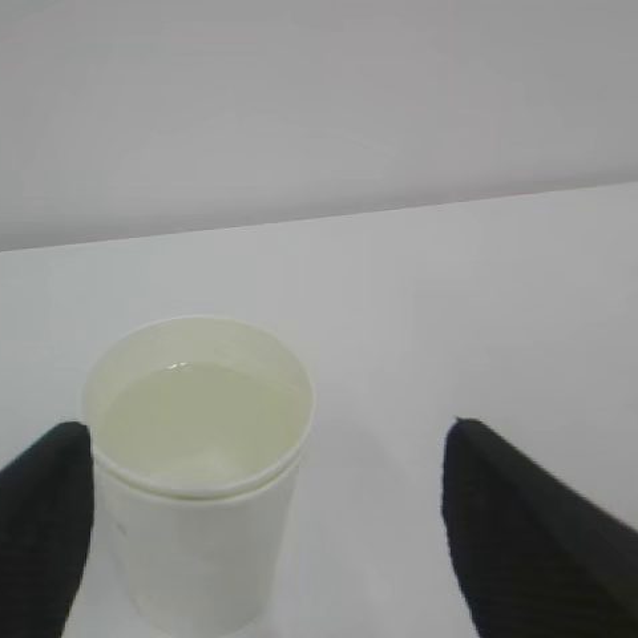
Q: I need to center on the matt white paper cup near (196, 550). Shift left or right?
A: For the matt white paper cup near (196, 550), it's left.
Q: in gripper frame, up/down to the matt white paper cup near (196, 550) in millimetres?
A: Just 56 mm down.
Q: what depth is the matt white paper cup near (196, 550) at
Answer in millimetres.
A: 179 mm from the camera.
